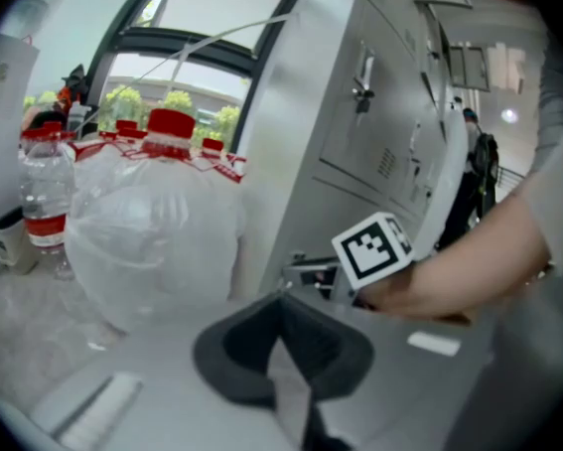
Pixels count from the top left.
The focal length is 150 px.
less depth (the surface at (332, 181) vs the surface at (160, 225)) - The surface at (160, 225).
less depth (the surface at (196, 297) vs the surface at (280, 165)) - The surface at (196, 297).
less depth (the surface at (306, 272) vs the surface at (172, 188)) - The surface at (172, 188).
distance from camera to the surface at (354, 278) - 15.5 cm.
straight-line distance the surface at (354, 278) to the surface at (332, 181) - 17.2 cm.
